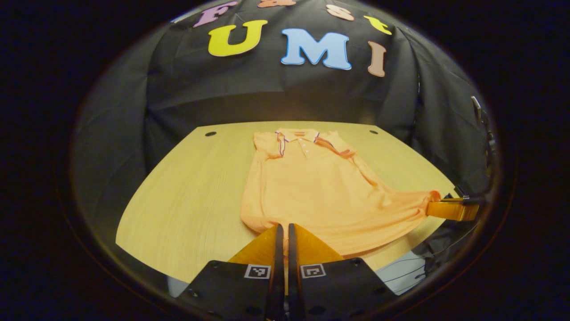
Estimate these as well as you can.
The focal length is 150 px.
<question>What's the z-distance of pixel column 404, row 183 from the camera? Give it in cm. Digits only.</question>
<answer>33.9</answer>
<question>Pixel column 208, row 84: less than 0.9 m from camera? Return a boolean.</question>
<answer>true</answer>
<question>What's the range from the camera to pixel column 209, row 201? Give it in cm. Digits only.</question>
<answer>28.1</answer>
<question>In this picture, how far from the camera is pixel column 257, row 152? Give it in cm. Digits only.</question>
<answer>45.8</answer>
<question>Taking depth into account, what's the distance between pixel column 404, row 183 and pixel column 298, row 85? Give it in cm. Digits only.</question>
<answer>71.2</answer>
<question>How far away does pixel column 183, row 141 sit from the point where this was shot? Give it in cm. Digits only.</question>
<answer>56.7</answer>
